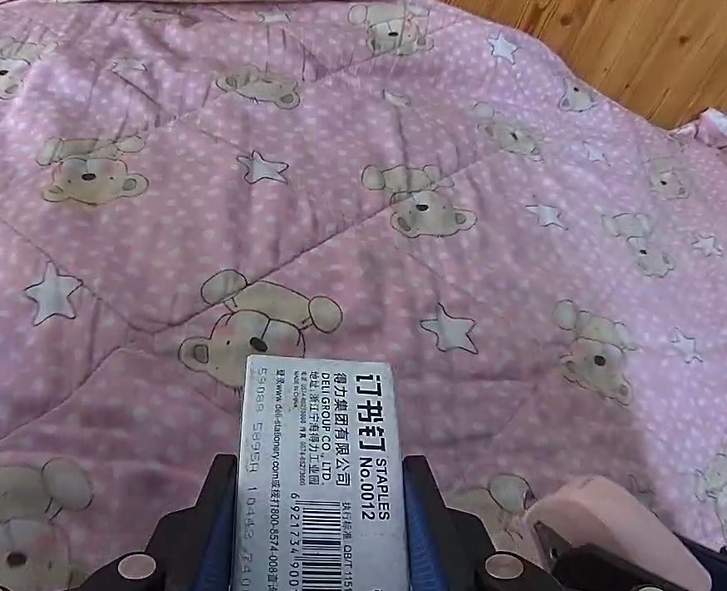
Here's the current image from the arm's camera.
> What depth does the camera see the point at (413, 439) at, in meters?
0.194
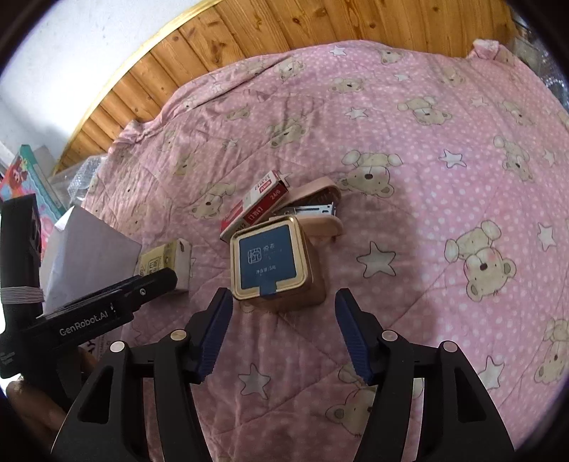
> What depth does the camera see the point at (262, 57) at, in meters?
0.325
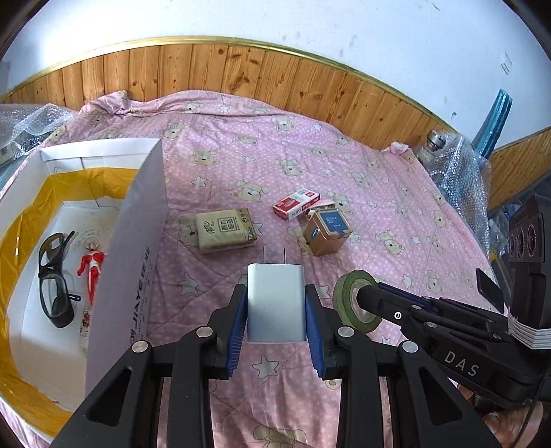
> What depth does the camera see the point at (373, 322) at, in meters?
0.135
